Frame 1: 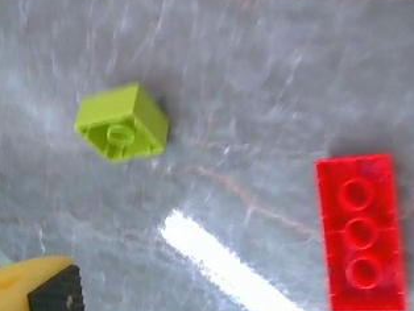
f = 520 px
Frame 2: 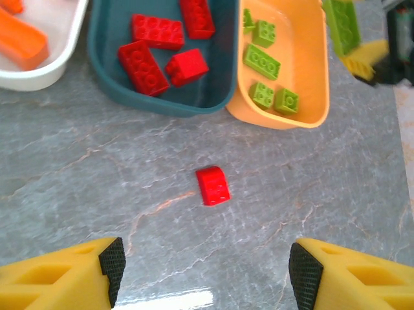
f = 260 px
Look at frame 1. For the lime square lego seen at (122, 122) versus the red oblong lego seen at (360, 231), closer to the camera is the red oblong lego.
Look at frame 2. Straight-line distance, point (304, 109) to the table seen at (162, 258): 308 mm.
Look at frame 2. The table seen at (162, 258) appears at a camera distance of 301 mm.
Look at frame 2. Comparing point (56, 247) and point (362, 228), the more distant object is point (362, 228).
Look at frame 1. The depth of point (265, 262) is 253 mm.
